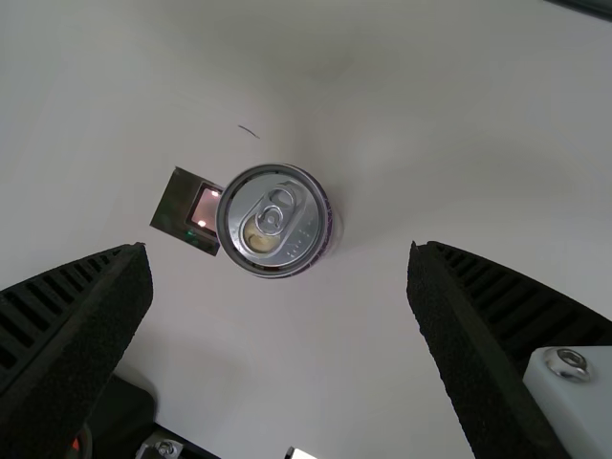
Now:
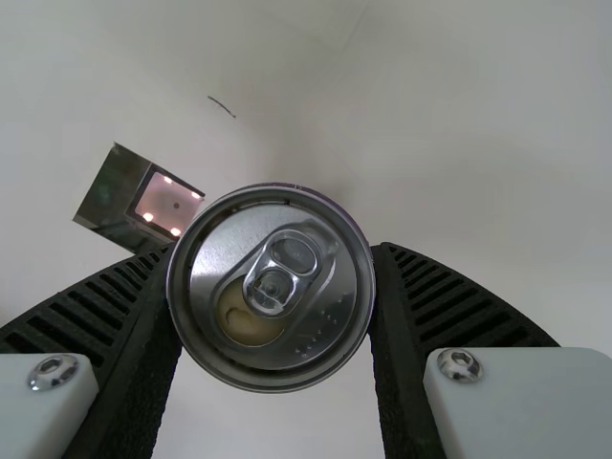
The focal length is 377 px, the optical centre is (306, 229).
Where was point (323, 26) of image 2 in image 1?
[319, 65]
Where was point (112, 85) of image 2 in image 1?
[171, 127]
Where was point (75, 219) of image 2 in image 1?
[152, 225]
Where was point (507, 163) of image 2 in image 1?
[475, 149]
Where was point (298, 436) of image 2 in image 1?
[327, 384]
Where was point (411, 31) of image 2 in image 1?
[386, 58]
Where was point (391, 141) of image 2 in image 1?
[379, 143]
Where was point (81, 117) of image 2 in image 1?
[152, 152]
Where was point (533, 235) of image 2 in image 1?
[505, 205]
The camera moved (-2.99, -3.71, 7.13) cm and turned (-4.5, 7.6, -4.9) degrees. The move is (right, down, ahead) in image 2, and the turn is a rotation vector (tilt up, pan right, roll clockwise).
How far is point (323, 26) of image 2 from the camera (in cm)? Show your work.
Match in image 1: (319, 65)
Lens distortion: small
Without the rotation = (319, 65) rotated by (4.5, -7.6, 4.9) degrees = (284, 28)
Disparity in x = 284 - 323 = -39 px
Pixels from centre = 284 - 306 = -22 px
Depth = (focal length * move right - pixels from centre * move ahead) / disparity = (377 * (-2.99) - (-22) * 7.13) / (-39) = (-1127.23 - (-156.86)) / (-39) = -970.37 / (-39) = 24.9 cm
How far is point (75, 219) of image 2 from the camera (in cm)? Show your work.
Match in image 1: (152, 225)
Lens distortion: small
Without the rotation = (152, 225) rotated by (4.5, -7.6, 4.9) degrees = (91, 178)
Disparity in y = 178 - 219 = -41 px
Pixels from centre = 178 - 229 = -51 px
Depth = (focal length * move down - pixels from centre * move ahead) / disparity = (377 * (-3.71) - (-51) * 7.13) / (-41) = (-1398.67 - (-363.63)) / (-41) = -1035.04 / (-41) = 25.2 cm
